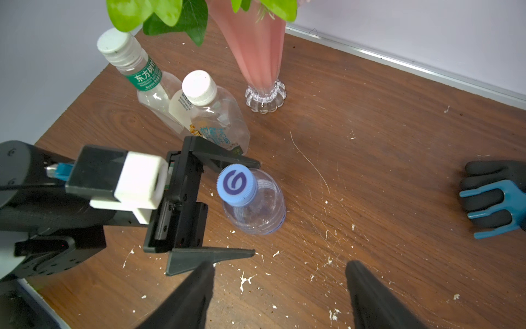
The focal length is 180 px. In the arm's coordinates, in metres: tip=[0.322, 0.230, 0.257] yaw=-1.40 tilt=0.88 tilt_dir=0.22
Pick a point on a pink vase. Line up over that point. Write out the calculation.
Pink vase: at (254, 36)
Going straight down, the gripper lands at: (280, 258)
Offset right in the image ≈ -0.029 m
Offset up in the image ≈ 0.249 m
Image right, in the arm's axes = (cos(yaw), sin(yaw)) = (cos(-1.40), sin(-1.40)) = (0.170, -0.985)
Image up, in the arm's axes = (-sin(yaw), cos(yaw)) = (0.985, 0.170)
Move = offset right * image right + offset up * image up = -0.029 * (0.170, -0.985) + 0.249 * (0.985, 0.170) = (0.240, 0.071) m
New position = tip + move = (0.322, 0.230) + (0.240, 0.071) = (0.562, 0.301) m
Length of the move = sqrt(0.240^2 + 0.071^2) = 0.250 m
Lined up before moving (within 0.02 m)? 0.250 >= 0.02, so no
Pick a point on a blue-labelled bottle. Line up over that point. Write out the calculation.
Blue-labelled bottle: at (249, 191)
Going straight down, the gripper lands at: (280, 258)
Offset right in the image ≈ -0.024 m
Offset up in the image ≈ 0.054 m
Image right, in the arm's axes = (cos(yaw), sin(yaw)) = (cos(-1.40), sin(-1.40)) = (0.170, -0.985)
Image up, in the arm's axes = (-sin(yaw), cos(yaw)) = (0.985, 0.170)
Move = offset right * image right + offset up * image up = -0.024 * (0.170, -0.985) + 0.054 * (0.985, 0.170) = (0.049, 0.033) m
New position = tip + move = (0.322, 0.230) + (0.049, 0.033) = (0.371, 0.263) m
Length of the move = sqrt(0.049^2 + 0.033^2) = 0.059 m
Lined up before moving (within 0.02 m)? 0.059 >= 0.02, so no
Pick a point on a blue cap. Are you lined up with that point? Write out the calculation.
Blue cap: at (236, 181)
Going straight down, the gripper lands at: (280, 258)
Offset right in the image ≈ -0.036 m
Offset up in the image ≈ 0.062 m
Image right, in the arm's axes = (cos(yaw), sin(yaw)) = (cos(-1.40), sin(-1.40)) = (0.170, -0.985)
Image up, in the arm's axes = (-sin(yaw), cos(yaw)) = (0.985, 0.170)
Move = offset right * image right + offset up * image up = -0.036 * (0.170, -0.985) + 0.062 * (0.985, 0.170) = (0.055, 0.046) m
New position = tip + move = (0.322, 0.230) + (0.055, 0.046) = (0.377, 0.276) m
Length of the move = sqrt(0.055^2 + 0.046^2) = 0.072 m
Lined up (within 0.02 m)? 0.072 >= 0.02, so no
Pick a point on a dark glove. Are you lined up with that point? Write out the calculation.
Dark glove: at (486, 173)
Going straight down, the gripper lands at: (280, 258)
Offset right in the image ≈ 0.369 m
Offset up in the image ≈ 0.134 m
Image right, in the arm's axes = (cos(yaw), sin(yaw)) = (cos(-1.40), sin(-1.40)) = (0.170, -0.985)
Image up, in the arm's axes = (-sin(yaw), cos(yaw)) = (0.985, 0.170)
Move = offset right * image right + offset up * image up = 0.369 * (0.170, -0.985) + 0.134 * (0.985, 0.170) = (0.195, -0.341) m
New position = tip + move = (0.322, 0.230) + (0.195, -0.341) = (0.517, -0.111) m
Length of the move = sqrt(0.195^2 + (-0.341)^2) = 0.393 m
Lined up (within 0.02 m)? 0.393 >= 0.02, so no
